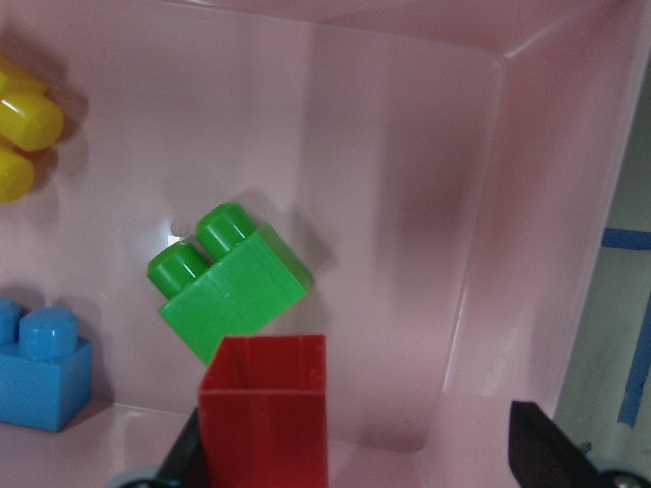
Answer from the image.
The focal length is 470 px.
depth at the small red brick at (264,418): 12.2 cm
distance camera to the green brick at (228,291): 22.1 cm
the spot at (306,333) vs the spot at (570,209) depth delta: 9.6 cm
farther from camera (the spot at (132,179) vs the spot at (204,460)): the spot at (132,179)
distance from the spot at (244,187) to the green brick at (228,291): 5.8 cm
the spot at (244,187) range from camera: 24.7 cm
distance camera to the spot at (512,68): 22.6 cm
